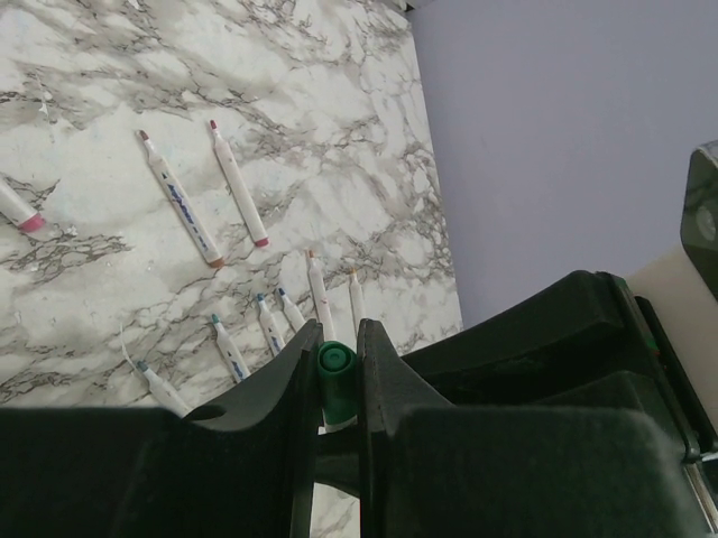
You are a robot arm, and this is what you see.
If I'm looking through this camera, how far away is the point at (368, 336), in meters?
Roughly 0.123 meters.
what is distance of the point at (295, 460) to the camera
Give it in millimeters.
Roughly 78 millimeters.
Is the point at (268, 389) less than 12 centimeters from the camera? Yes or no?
Yes.
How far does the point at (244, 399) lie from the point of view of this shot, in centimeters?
Roughly 8.1 centimeters.
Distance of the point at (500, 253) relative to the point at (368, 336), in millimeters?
Roughly 671 millimeters.
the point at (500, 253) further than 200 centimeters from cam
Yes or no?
No.
